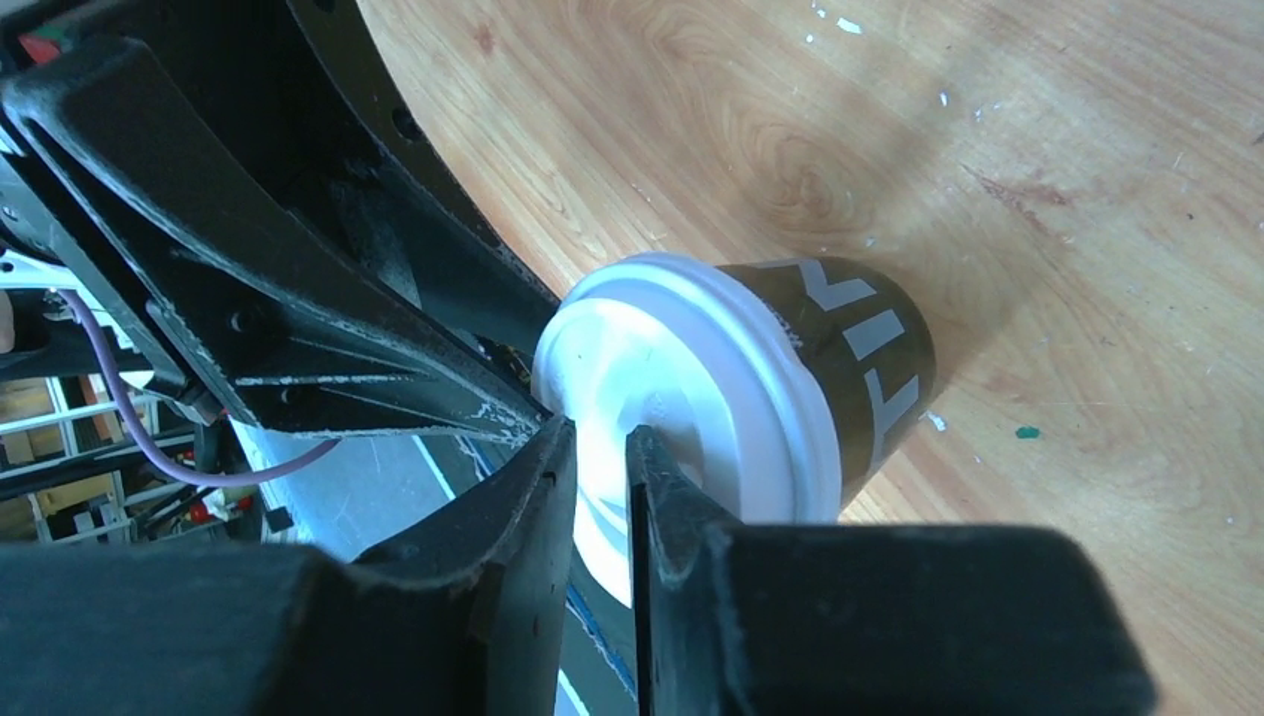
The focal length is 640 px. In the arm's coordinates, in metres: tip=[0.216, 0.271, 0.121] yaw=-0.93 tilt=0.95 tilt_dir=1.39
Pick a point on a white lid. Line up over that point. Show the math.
White lid: at (665, 354)
Spot straight below the gripper: (613, 427)
Gap right in the picture ≈ 0.016 m
Gap up in the picture ≈ 0.020 m
Picture right, in the arm's axes = (cos(yaw), sin(yaw)) = (cos(-0.93), sin(-0.93)) = (0.598, -0.802)
Picture up, in the arm's axes = (-sin(yaw), cos(yaw)) = (0.802, 0.598)
Move = gap right * picture right + gap up * picture up = 0.016 * (0.598, -0.802) + 0.020 * (0.802, 0.598) = (0.026, -0.001) m
Target = tip + move = (0.216, 0.271) + (0.026, -0.001) = (0.242, 0.270) m
Length of the move = sqrt(0.026^2 + (-0.001)^2) = 0.026 m
Lined up already (within 0.02 m)? 0.026 >= 0.02, so no
